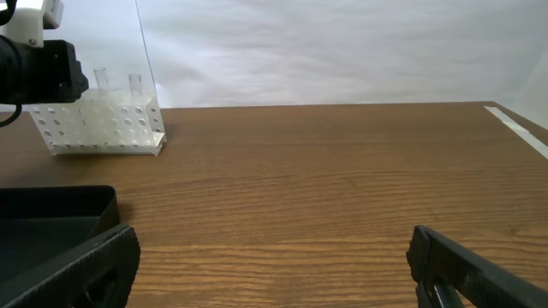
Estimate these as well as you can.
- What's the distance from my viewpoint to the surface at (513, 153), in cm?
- 46.5 centimeters.
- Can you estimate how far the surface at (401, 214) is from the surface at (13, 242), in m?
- 0.445 meters.
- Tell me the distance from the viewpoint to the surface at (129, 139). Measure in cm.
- 44.5 centimeters.
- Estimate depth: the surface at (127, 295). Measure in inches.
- 3.5 inches.
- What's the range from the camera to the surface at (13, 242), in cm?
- 30.2 centimeters.
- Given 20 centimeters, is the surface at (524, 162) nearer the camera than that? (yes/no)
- No.
